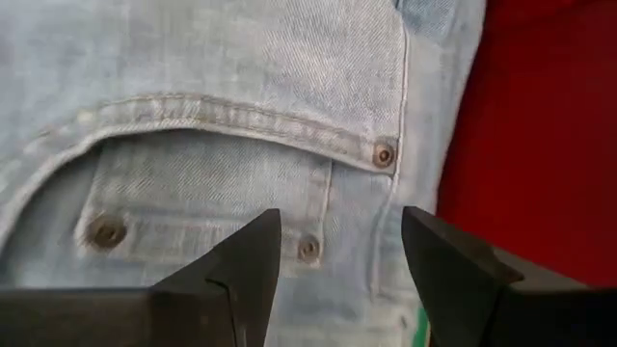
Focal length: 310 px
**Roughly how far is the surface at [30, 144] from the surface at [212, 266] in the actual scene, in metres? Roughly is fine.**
~0.07 metres

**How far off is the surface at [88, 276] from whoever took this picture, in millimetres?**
Maybe 99 millimetres.

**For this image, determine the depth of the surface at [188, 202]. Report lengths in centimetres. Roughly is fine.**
11 centimetres.

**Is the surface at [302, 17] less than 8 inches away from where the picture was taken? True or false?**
True.

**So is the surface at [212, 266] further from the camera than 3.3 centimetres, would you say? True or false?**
True.

